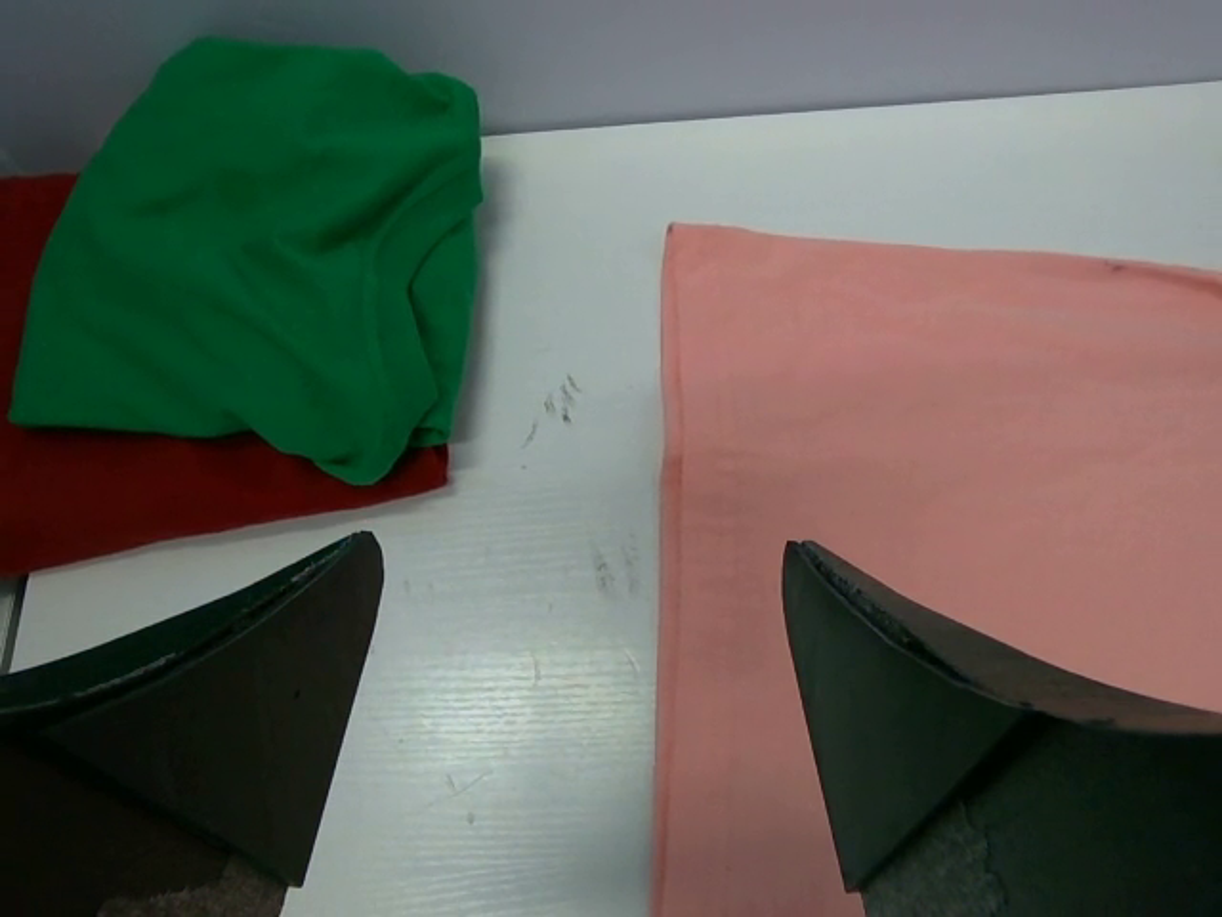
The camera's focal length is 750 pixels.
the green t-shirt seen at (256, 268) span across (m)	0.187
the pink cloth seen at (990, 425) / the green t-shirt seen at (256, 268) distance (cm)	33.8
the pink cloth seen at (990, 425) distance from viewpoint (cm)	35.3
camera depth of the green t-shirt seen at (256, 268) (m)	0.313
